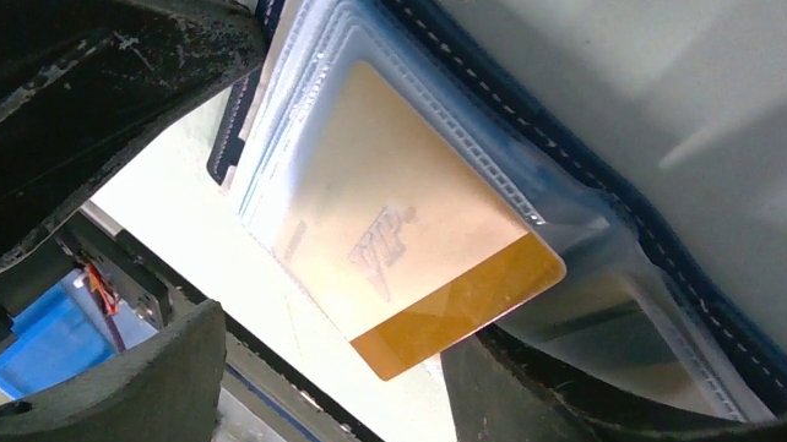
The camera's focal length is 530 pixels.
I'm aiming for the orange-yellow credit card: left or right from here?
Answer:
Confirmed: right.
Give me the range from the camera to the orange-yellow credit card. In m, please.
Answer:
0.112 m or so.
